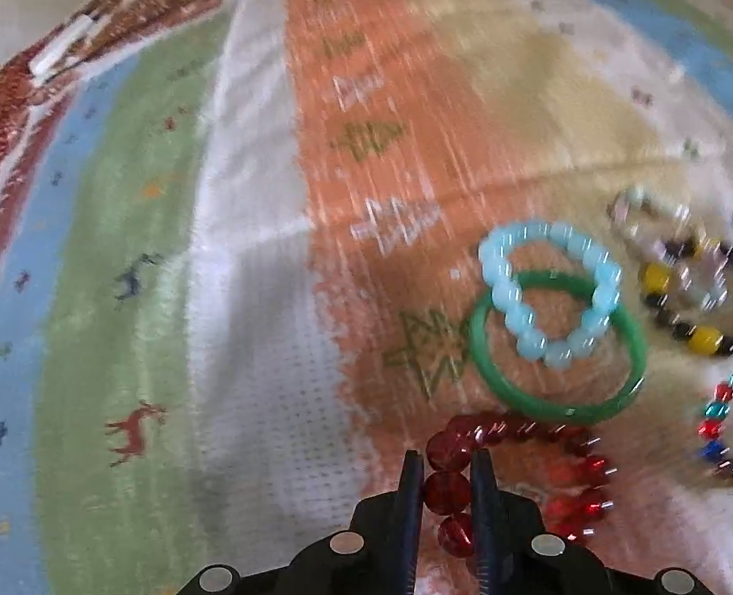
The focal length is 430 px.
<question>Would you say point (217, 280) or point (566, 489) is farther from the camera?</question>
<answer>point (217, 280)</answer>
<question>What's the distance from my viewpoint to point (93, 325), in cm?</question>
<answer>20.2</answer>
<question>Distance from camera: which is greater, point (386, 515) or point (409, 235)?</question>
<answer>point (409, 235)</answer>
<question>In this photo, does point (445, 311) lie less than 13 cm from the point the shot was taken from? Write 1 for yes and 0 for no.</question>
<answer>0</answer>
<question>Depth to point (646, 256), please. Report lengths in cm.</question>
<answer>16.3</answer>
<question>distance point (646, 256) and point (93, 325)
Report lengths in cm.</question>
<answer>28.4</answer>
